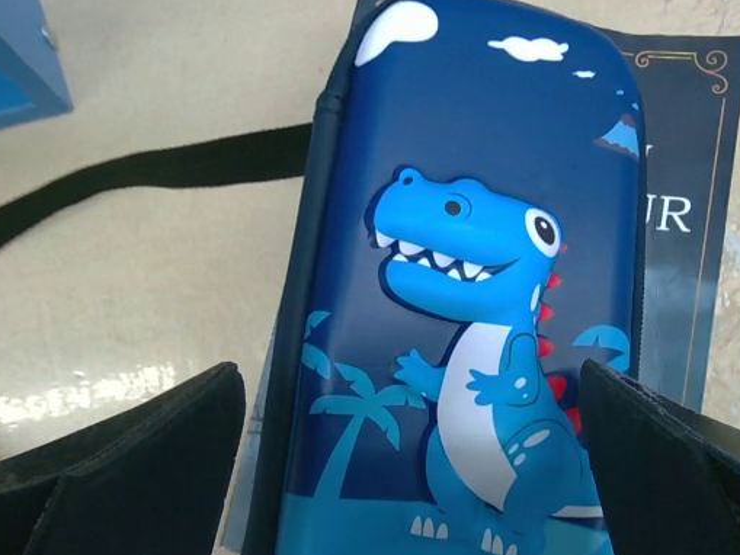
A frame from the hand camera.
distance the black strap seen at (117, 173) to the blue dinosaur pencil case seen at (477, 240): 7.8 inches
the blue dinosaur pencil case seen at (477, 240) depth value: 5.9 inches
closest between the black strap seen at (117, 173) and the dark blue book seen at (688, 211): The dark blue book
